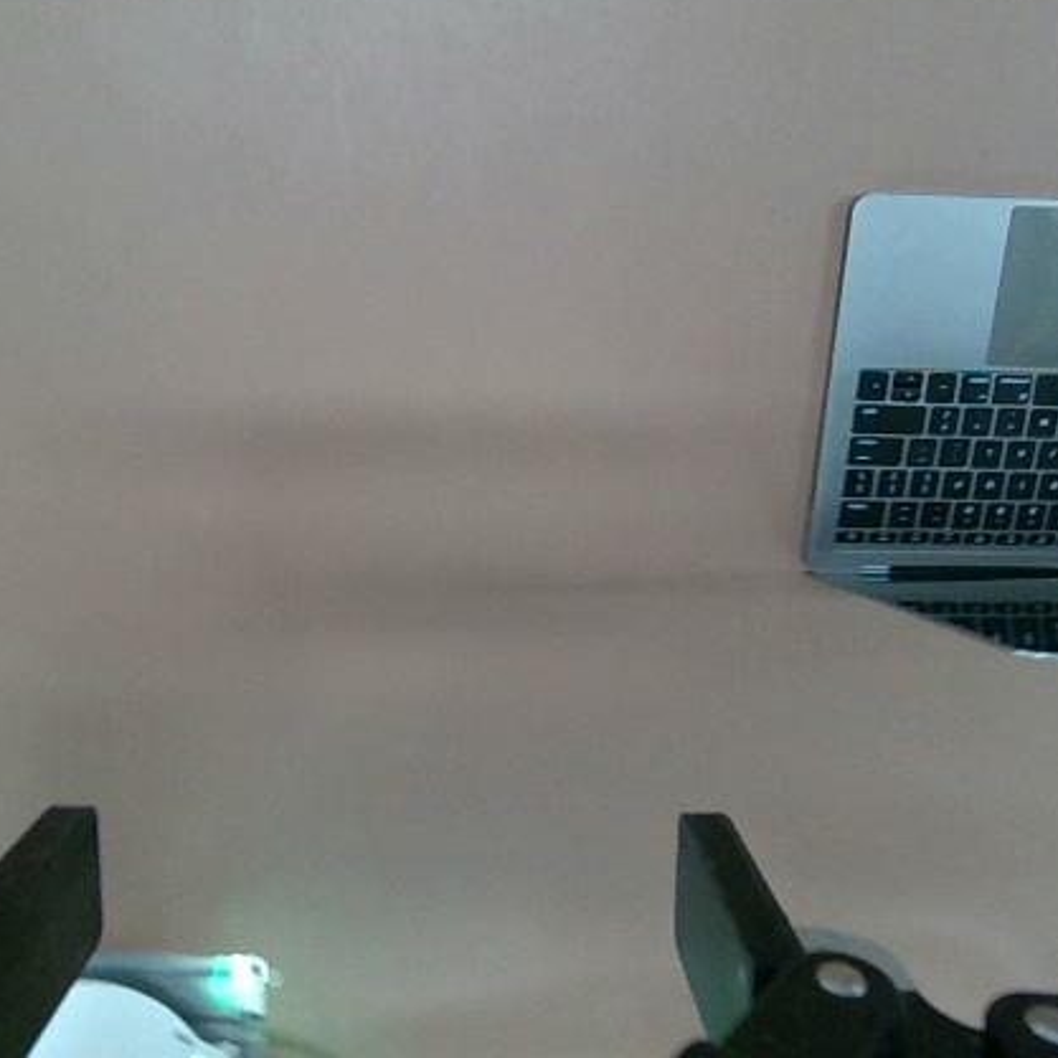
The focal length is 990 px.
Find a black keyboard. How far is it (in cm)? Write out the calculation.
Position in the image: (962, 460)
Opposite edges: (1046, 546), (1049, 373)
Apparent size = sqrt((1049 - 1046)**2 + (546 - 373)**2) = 173 px
Real size ~ 10.1 cm
Distance from the camera = focal length * real size / apparent size = 990 * 10.1 / 173 = 57.8 cm
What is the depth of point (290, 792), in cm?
58.8
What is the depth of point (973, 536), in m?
0.557
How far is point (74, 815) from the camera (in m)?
0.148
